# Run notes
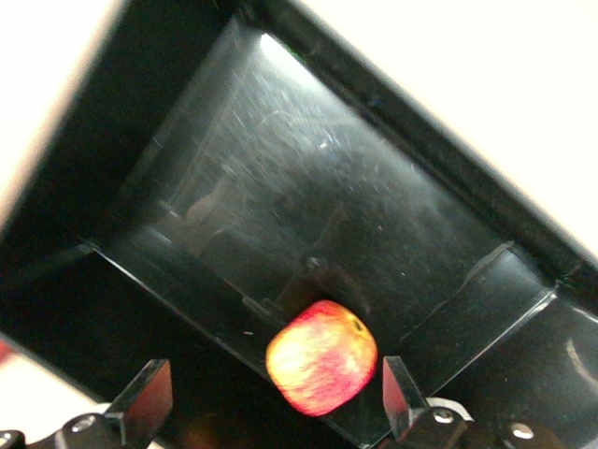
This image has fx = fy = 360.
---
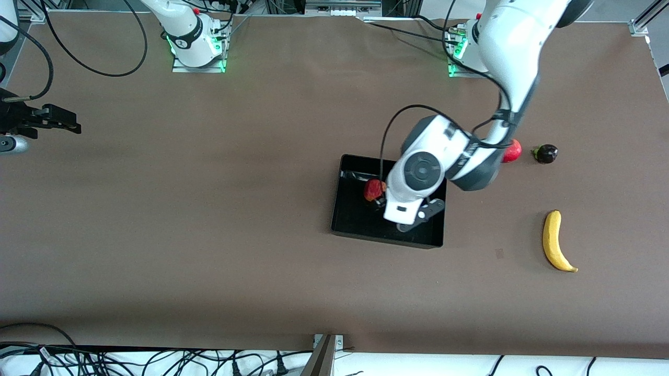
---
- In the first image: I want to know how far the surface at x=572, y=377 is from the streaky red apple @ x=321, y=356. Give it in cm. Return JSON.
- {"value_cm": 16.7}
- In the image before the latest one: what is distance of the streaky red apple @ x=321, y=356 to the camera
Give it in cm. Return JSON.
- {"value_cm": 24.3}
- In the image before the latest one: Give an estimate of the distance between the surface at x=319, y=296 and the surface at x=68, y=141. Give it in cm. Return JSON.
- {"value_cm": 19.6}
